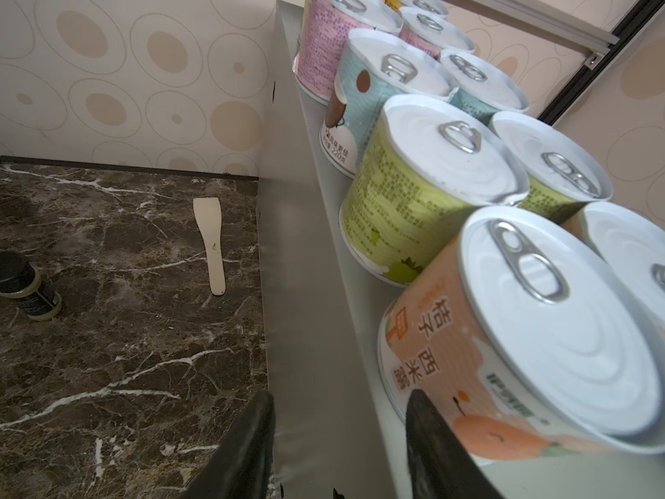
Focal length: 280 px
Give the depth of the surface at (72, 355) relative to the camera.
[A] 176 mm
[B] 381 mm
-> B
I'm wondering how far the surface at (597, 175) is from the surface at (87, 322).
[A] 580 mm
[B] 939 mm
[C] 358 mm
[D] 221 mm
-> A
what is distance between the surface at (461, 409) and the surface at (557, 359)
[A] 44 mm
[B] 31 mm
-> B
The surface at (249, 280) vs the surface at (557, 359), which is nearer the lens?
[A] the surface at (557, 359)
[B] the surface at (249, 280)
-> A
